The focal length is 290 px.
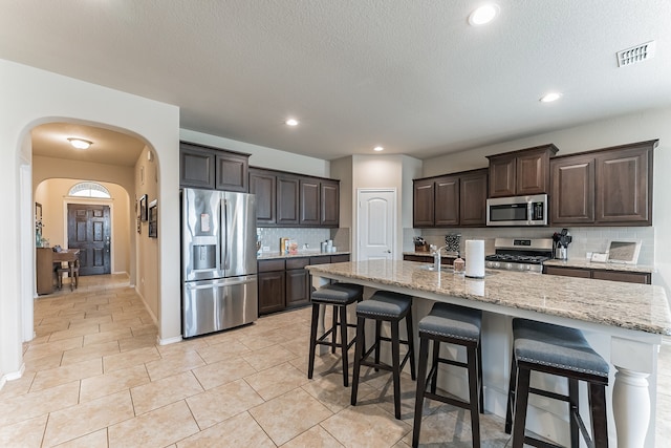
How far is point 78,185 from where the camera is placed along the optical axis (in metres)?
7.99

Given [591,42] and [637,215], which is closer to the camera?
[591,42]

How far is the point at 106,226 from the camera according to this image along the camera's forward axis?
328 inches

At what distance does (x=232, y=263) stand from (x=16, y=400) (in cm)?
202

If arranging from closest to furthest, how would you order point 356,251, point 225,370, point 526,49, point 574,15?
1. point 574,15
2. point 526,49
3. point 225,370
4. point 356,251

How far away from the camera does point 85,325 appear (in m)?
3.80

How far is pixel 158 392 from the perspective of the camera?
227 centimetres

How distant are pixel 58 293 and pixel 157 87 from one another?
17.9 ft

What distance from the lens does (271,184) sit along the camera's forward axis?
4695mm

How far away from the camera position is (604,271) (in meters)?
3.16

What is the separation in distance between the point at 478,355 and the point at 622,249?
2918mm

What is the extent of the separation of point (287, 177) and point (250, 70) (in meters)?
2.44

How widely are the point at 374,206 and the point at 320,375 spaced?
11.0 feet

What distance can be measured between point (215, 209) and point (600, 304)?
3530 millimetres

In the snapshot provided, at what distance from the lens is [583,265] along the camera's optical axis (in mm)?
3316

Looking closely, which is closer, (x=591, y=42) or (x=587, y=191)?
(x=591, y=42)

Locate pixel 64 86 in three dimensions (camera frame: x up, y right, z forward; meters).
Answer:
(1.25, -2.47, 2.63)

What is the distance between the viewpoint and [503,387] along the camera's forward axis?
6.51 feet

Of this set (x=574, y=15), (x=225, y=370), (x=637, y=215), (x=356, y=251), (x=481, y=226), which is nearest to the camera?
(x=574, y=15)

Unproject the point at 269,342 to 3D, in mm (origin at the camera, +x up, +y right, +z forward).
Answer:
(-1354, -749, 3297)

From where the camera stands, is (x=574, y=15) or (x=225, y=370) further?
(x=225, y=370)

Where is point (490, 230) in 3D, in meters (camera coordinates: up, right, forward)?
(-0.10, 2.52, 4.70)

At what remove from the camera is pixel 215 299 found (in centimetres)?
352
